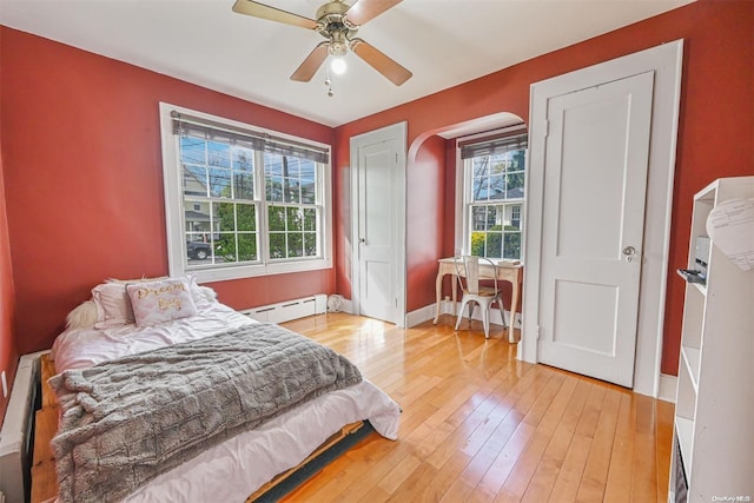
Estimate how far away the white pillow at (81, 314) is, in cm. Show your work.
Edges: (66, 317), (97, 317)
Actual size ≈ 22.4 cm
Size in pixels = 97 − 66 = 31 px
Focal length ≈ 310 px
Distance from the camera = focal length × actual size ÷ size in pixels = 310 × 22.4 ÷ 31 = 224.0 cm
